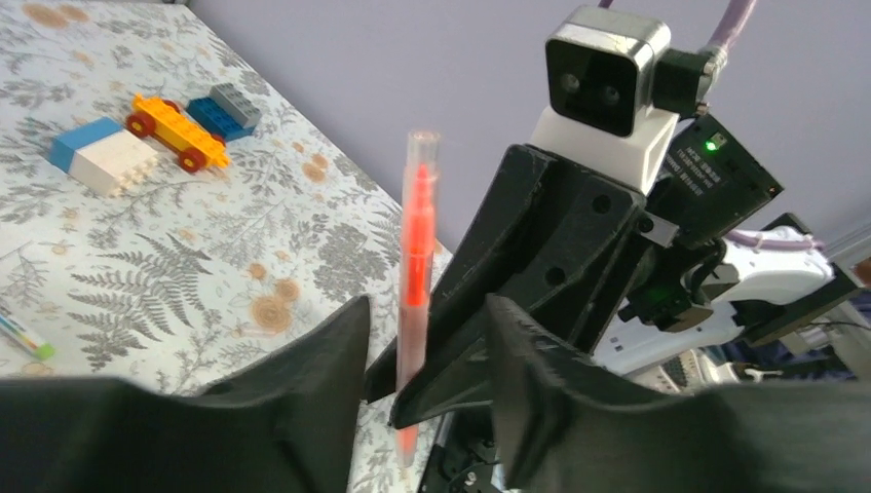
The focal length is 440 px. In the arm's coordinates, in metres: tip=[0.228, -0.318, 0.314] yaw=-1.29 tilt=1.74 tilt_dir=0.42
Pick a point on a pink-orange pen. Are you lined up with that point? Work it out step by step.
Pink-orange pen: pixel (412, 295)
Where the gripper would land if lowered straight down: (387, 347)
Gap right in the image ≈ -0.013 m (measured parallel to the ground, though from here the point appears right of the landing spot)
Gap up in the image ≈ -0.010 m (measured parallel to the ground, though from here the point appears above the landing spot)
Image right, in the arm's axes = (cos(yaw), sin(yaw)) = (cos(-1.29), sin(-1.29)) = (0.277, -0.961)
Image up, in the arm's axes = (-sin(yaw), cos(yaw)) = (0.961, 0.277)
Move = gap right × image right + gap up × image up = -0.013 × (0.277, -0.961) + (-0.010) × (0.961, 0.277) = (-0.013, 0.010) m
New position = tip + move = (0.228, -0.318) + (-0.013, 0.010) = (0.215, -0.308) m
Distance to move = √((-0.013)² + 0.010²) = 0.016 m
Lined up (within 0.02 m)? 0.016 < 0.02, so yes
